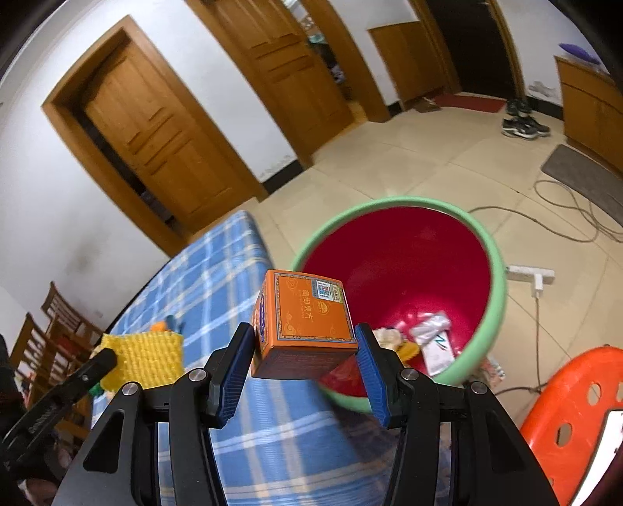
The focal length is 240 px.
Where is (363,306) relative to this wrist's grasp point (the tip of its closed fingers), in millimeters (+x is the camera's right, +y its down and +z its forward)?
(95, 31, 263)

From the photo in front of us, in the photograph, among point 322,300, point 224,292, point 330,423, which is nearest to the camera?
point 322,300

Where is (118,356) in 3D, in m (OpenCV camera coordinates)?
(-0.156, 0.075, 0.144)

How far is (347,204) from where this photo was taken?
1282mm

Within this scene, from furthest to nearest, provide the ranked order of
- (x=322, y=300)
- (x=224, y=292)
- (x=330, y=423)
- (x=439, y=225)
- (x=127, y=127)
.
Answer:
(x=127, y=127), (x=224, y=292), (x=439, y=225), (x=330, y=423), (x=322, y=300)

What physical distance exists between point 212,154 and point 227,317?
1846 millimetres

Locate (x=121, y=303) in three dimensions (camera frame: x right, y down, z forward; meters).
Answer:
(-1.796, 0.364, 1.817)

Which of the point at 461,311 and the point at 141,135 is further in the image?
the point at 141,135

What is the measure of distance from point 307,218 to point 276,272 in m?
1.298

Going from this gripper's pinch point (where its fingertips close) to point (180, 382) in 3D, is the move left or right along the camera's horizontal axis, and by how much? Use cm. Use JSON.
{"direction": "left", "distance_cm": 4.4}

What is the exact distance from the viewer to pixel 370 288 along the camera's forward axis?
1.231 feet

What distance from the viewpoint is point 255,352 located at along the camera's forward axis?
0.111 metres

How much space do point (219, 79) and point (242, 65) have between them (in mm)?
197

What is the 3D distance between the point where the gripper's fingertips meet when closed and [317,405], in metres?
0.074

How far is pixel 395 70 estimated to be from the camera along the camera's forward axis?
151.1 centimetres

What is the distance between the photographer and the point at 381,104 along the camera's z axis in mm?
1727

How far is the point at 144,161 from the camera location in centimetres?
161.4

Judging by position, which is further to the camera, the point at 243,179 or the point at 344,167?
the point at 243,179

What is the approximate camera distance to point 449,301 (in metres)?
0.345

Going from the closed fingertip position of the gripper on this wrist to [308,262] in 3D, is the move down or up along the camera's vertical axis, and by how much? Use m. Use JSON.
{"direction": "up", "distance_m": 0.041}

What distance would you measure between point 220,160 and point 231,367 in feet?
6.586

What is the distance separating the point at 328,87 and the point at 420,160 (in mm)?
1361

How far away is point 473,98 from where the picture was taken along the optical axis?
1441 mm

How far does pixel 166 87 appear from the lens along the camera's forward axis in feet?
3.989

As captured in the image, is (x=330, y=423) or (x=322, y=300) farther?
(x=330, y=423)

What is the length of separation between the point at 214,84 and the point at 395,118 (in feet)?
5.059

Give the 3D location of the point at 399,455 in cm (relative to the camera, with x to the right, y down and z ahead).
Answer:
(2.4, 4.9, 4.4)
